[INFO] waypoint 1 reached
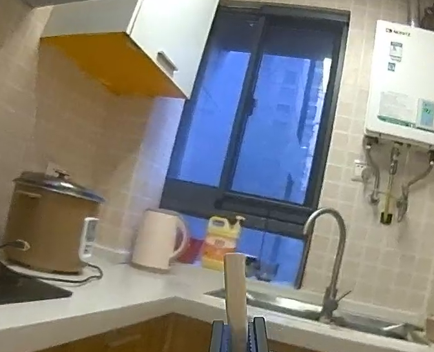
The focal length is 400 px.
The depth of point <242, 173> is 1.79 metres.
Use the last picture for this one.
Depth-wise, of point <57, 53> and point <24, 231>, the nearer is point <24, 231>.
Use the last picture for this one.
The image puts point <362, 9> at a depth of 1.72 metres.
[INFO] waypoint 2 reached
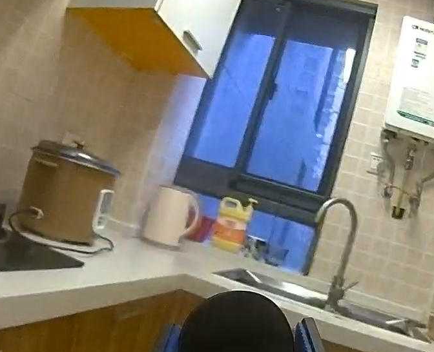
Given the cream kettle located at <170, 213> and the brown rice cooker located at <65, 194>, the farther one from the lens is the cream kettle.
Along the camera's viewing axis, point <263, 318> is 0.11 metres out.
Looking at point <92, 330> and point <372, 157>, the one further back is point <372, 157>.
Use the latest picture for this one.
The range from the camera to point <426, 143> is 1.46 metres.
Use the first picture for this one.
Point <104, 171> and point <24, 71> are 0.58 metres apart.
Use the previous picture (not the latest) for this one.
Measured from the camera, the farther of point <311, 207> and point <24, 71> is point <311, 207>.
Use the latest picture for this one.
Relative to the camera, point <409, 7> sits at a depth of 1.63 metres.
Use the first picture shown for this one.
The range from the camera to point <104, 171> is 1.60 metres.
